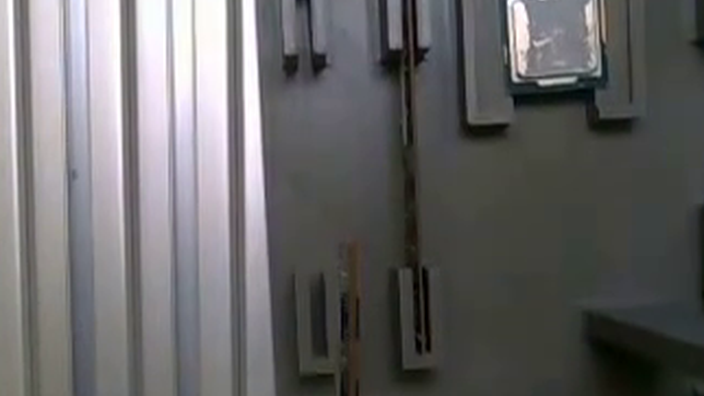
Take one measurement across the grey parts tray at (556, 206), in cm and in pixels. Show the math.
Real size ~ 15.7 cm
Edges: (270, 229), (696, 210)
Size in the image = sqrt((696 - 270)**2 + (229 - 210)**2) = 426 px
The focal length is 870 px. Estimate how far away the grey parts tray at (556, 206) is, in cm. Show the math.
Depth = focal length * real size / size in the image = 870 * 15.7 / 426 = 32.1 cm
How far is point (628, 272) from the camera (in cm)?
31.7
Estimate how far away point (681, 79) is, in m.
0.313
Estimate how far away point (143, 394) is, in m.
0.326
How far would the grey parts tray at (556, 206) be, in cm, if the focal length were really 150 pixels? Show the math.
Depth = focal length * real size / size in the image = 150 * 15.7 / 426 = 5.5 cm
